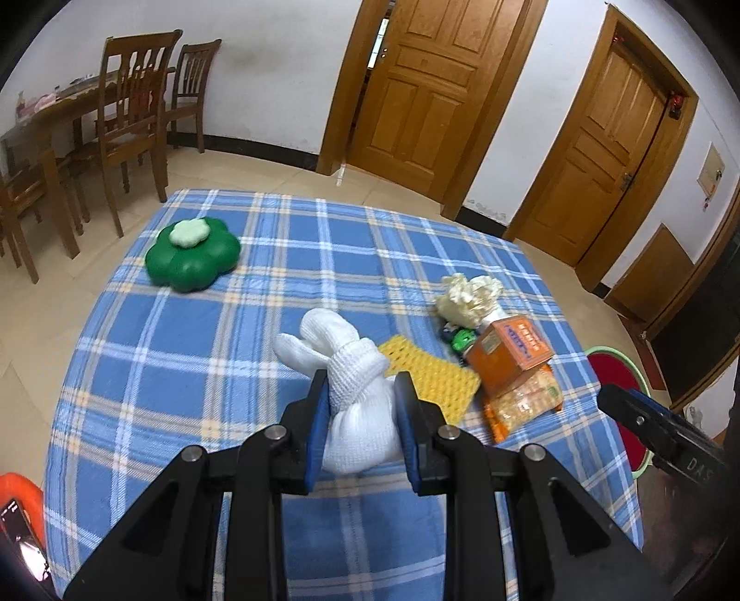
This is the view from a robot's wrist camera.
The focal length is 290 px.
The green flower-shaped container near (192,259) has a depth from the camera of 20.7 centimeters.
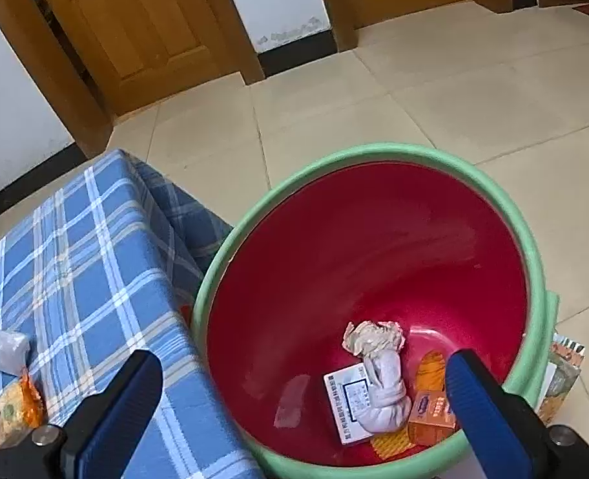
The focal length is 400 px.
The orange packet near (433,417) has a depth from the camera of 34.4 centimeters.
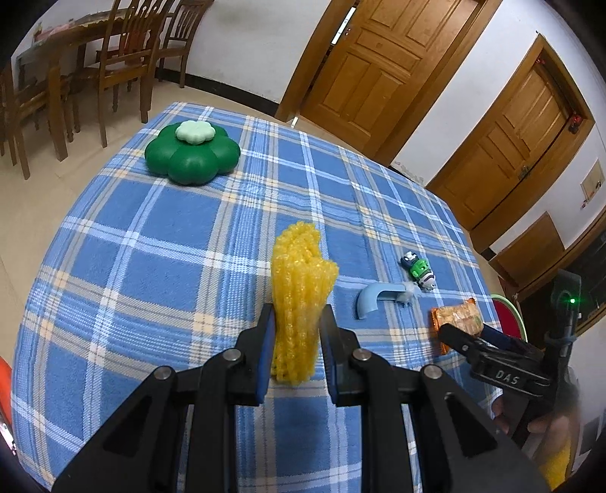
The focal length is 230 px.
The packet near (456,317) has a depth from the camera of 19.8 centimeters.
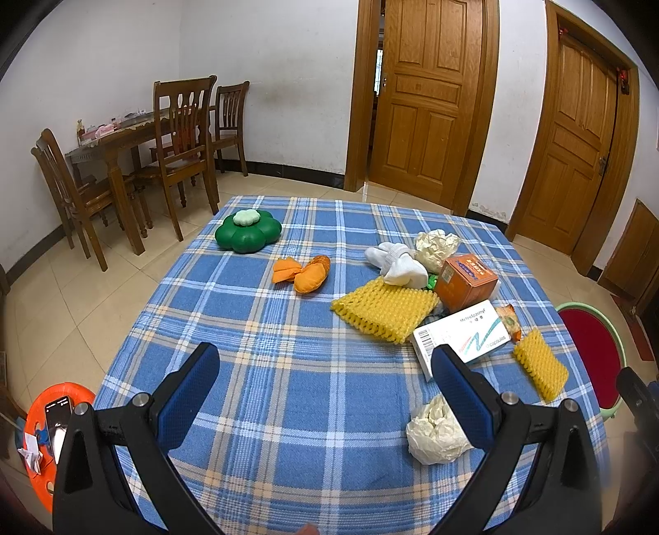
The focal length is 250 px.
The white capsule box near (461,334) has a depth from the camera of 20.2 centimeters.
